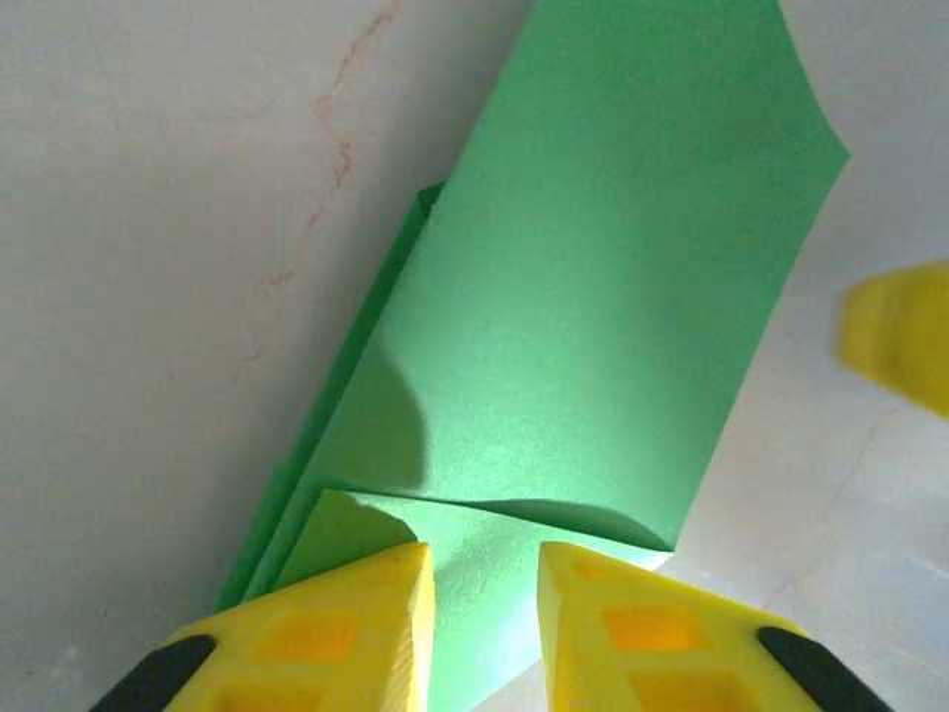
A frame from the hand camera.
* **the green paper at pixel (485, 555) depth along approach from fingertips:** 0.8cm
